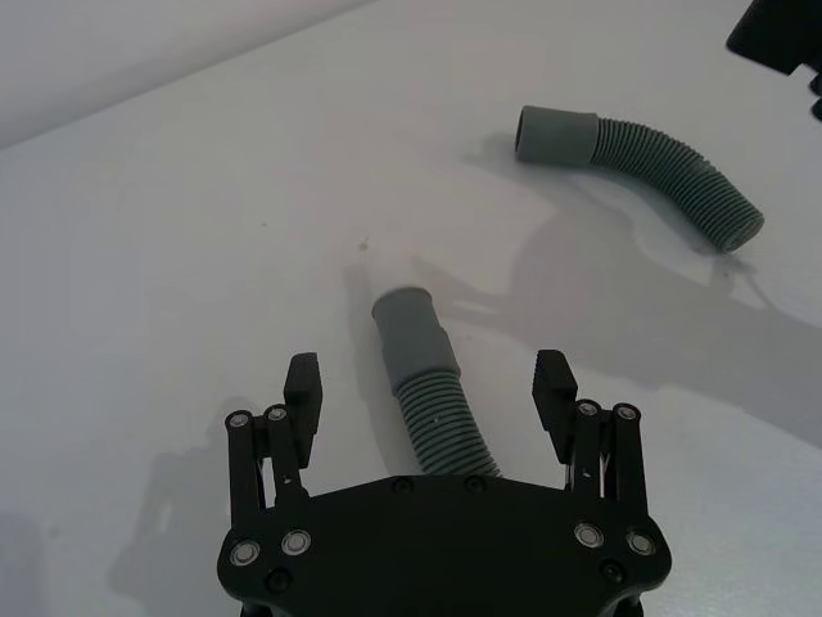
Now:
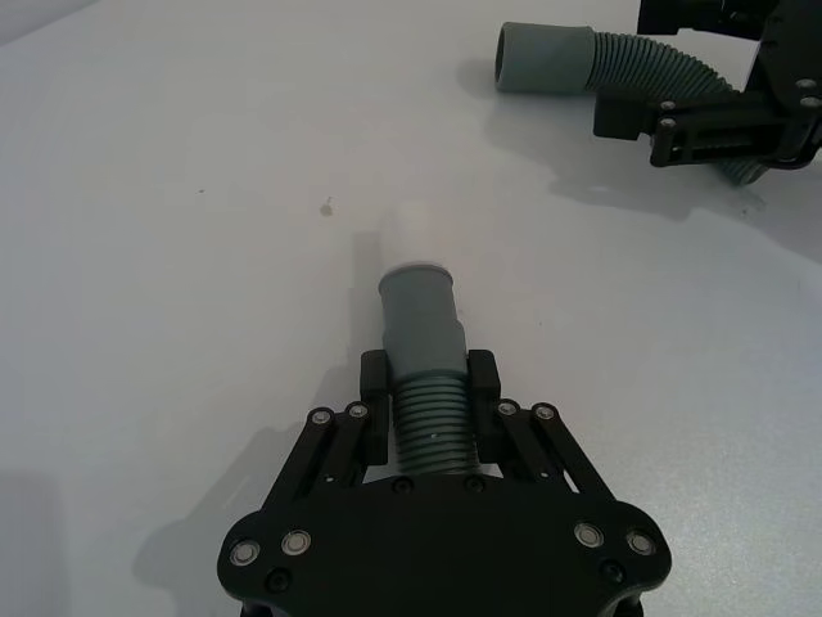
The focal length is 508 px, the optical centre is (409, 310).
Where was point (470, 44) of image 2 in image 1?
[495, 122]
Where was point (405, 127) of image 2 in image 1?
[434, 187]
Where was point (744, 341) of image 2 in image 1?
[715, 383]
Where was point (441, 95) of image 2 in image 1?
[466, 163]
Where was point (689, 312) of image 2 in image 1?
[667, 355]
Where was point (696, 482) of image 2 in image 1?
[661, 497]
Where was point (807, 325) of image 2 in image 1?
[775, 374]
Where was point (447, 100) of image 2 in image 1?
[471, 167]
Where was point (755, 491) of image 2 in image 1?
[715, 510]
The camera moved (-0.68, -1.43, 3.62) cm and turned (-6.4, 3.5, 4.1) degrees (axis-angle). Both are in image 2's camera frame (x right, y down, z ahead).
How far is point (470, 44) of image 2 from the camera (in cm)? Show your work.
Same point in image 1: (495, 122)
Lens distortion: small
Corrected for the turn = (495, 122) rotated by (6.4, -3.5, -4.1) degrees = (451, 51)
Shift in x = 451 - 470 = -19 px
Pixels from centre = 451 - 409 = 42 px
Depth = (focal length · move right - pixels from centre · move ahead) / shift = (508 · (-0.68) - 42 · 3.62) / (-19) = (-345.44 - 152.04) / (-19) = -497.48 / (-19) = 26.2 cm
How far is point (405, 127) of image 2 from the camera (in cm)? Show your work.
Same point in image 1: (434, 187)
Lens distortion: small
Corrected for the turn = (434, 187) rotated by (6.4, -3.5, -4.1) degrees = (392, 125)
Shift in x = 392 - 405 = -13 px
Pixels from centre = 392 - 409 = -17 px
Depth = (focal length · move right - pixels from centre · move ahead) / shift = (508 · (-0.68) - (-17) · 3.62) / (-13) = (-345.44 - (-61.54)) / (-13) = -283.9 / (-13) = 21.8 cm
